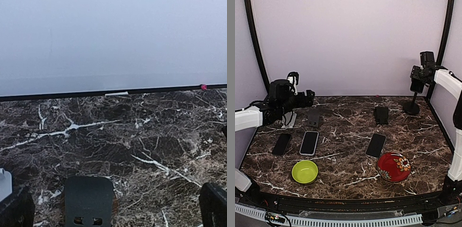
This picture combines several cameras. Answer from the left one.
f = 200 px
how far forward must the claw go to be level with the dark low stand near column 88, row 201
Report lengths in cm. Around 11.0 centimeters.
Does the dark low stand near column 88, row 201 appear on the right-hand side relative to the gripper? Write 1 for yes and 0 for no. 0
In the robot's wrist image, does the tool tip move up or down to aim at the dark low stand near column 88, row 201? Down.
